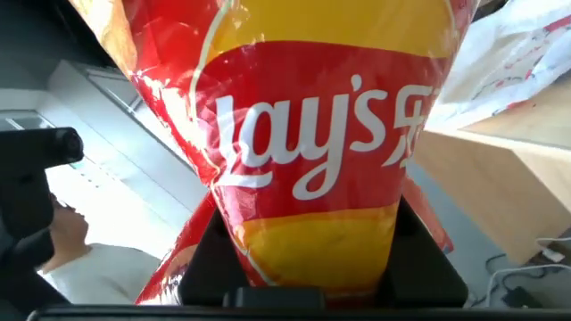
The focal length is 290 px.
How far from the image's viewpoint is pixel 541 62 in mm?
301

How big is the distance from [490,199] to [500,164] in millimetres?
147

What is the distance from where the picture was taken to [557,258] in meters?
1.07

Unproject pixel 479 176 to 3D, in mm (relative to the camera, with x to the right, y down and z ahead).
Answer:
(776, 59, 1129)

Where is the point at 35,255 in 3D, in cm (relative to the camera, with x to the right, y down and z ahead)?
(-15.6, 6.0, 18.3)

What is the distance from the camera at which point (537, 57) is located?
305 millimetres

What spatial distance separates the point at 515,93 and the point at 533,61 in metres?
0.04

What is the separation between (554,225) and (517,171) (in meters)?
0.29

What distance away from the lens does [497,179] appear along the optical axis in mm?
1127

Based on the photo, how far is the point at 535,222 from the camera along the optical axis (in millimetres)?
1160

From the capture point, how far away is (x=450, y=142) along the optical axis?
3.580 feet

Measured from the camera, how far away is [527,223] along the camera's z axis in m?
1.17

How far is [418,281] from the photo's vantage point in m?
0.07

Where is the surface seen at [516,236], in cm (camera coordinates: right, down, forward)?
(96.9, 31.3, 118.5)

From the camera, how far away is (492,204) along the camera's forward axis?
115.6 cm
